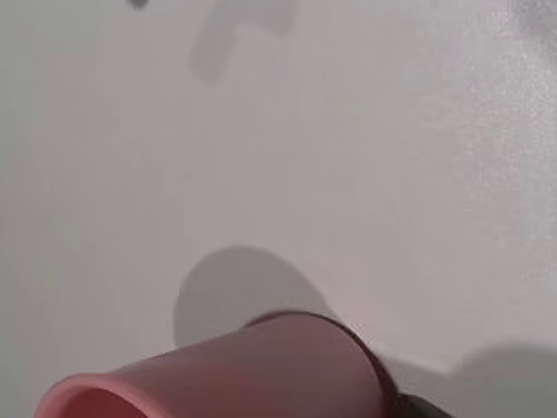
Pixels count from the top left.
| proximity winner the spot at pixel x=451, y=92 vs the cup located at x=236, y=410 | the cup located at x=236, y=410 |
| depth order the spot at pixel x=270, y=77 vs the spot at pixel x=541, y=146 - farther | the spot at pixel x=270, y=77 |
| the spot at pixel x=481, y=0 compared to the spot at pixel x=290, y=7, nearer | the spot at pixel x=481, y=0 |
| farther item, the spot at pixel x=423, y=94 vs the spot at pixel x=38, y=91 | the spot at pixel x=38, y=91 |
